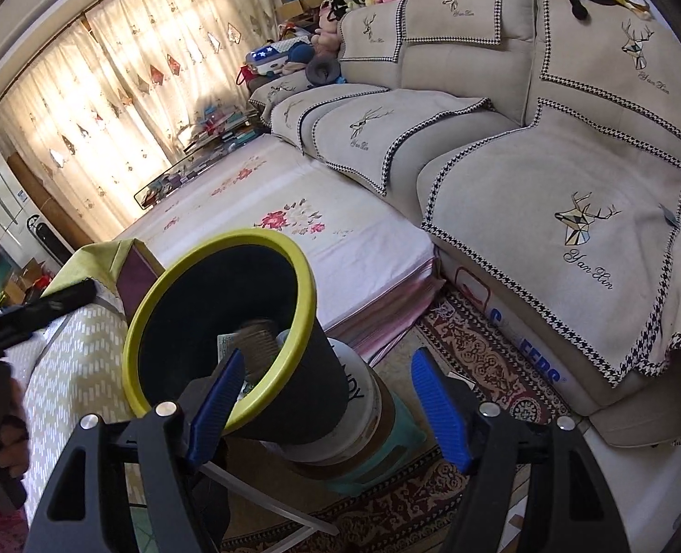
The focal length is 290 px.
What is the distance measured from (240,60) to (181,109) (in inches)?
27.98

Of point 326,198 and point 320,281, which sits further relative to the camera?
point 326,198

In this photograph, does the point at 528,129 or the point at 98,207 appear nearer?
the point at 528,129

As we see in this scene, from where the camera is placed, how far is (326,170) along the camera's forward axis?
133.8cm

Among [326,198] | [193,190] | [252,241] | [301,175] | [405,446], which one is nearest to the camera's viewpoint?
[252,241]

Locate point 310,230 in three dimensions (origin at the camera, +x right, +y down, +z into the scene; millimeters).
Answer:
(-112, -171, 1057)

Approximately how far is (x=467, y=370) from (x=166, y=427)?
84.6 cm

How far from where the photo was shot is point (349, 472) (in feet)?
1.33

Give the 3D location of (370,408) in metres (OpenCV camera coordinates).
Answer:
(0.046, 0.195, 0.391)

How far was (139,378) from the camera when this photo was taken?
9.03 inches

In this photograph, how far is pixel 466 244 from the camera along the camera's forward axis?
60.2 centimetres

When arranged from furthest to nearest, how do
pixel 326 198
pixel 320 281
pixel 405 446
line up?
pixel 326 198 > pixel 320 281 > pixel 405 446

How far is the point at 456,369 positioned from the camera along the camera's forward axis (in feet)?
2.51

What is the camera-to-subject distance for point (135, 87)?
161.8 centimetres

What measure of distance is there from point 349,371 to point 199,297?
24.6 centimetres

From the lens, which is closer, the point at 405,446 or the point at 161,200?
the point at 405,446

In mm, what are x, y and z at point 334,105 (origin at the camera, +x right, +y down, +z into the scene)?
(-19, -826, 1198)

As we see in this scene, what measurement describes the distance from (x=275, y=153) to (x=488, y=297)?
1.56m

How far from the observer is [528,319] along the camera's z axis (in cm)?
55.9

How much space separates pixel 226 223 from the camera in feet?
4.31

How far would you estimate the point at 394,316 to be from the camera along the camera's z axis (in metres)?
0.86

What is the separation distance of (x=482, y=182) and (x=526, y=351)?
45.3 cm

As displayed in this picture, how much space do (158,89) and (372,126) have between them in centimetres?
228.2
